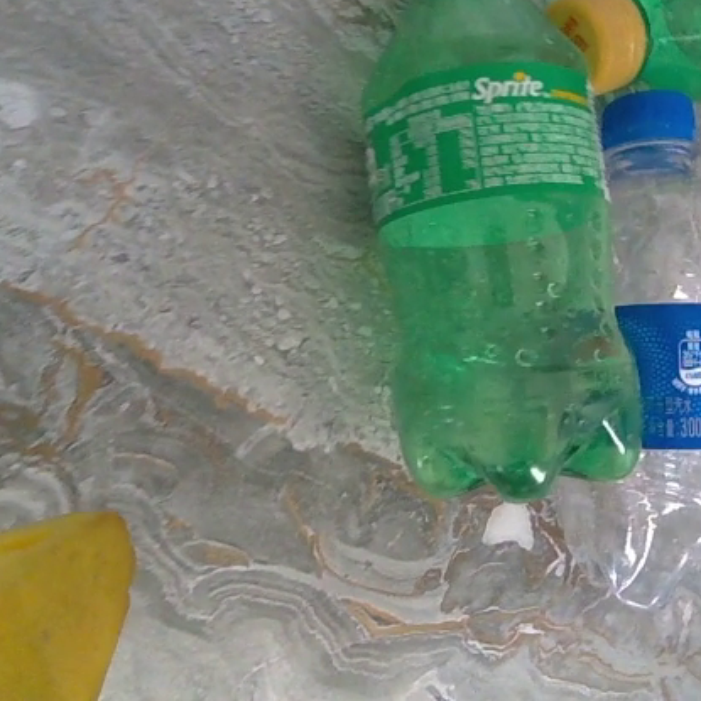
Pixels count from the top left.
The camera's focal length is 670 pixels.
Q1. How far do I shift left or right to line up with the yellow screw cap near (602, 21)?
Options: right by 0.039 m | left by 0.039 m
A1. right by 0.039 m

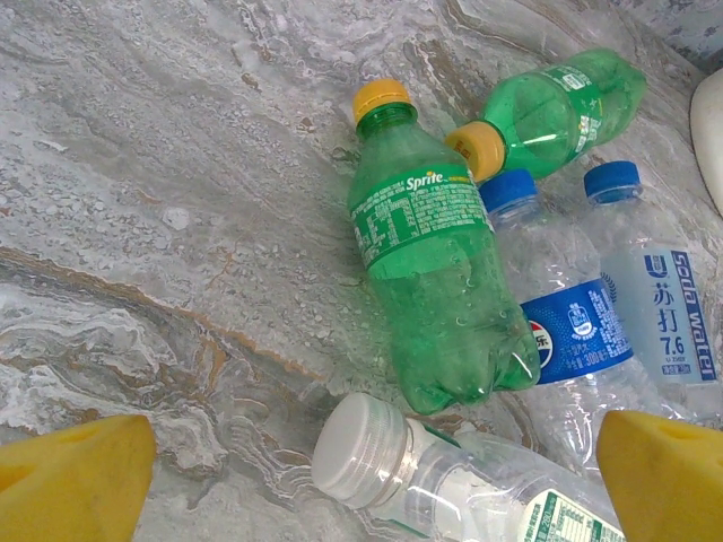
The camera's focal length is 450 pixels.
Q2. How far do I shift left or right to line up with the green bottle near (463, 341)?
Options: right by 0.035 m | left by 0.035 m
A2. right by 0.035 m

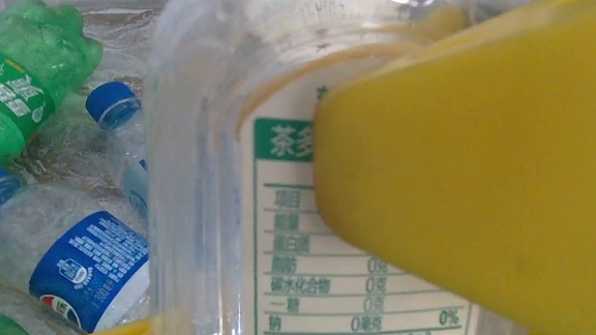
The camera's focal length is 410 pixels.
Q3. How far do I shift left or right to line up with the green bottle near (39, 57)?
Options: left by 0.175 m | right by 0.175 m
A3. left by 0.175 m

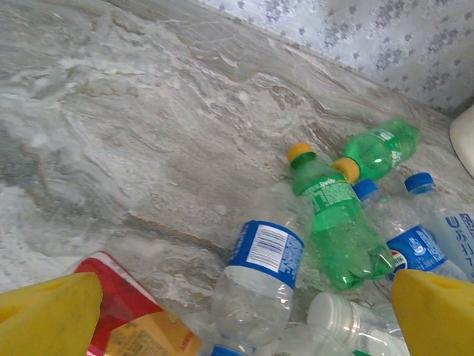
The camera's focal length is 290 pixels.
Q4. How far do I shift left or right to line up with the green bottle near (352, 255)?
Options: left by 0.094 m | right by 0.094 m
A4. right by 0.094 m

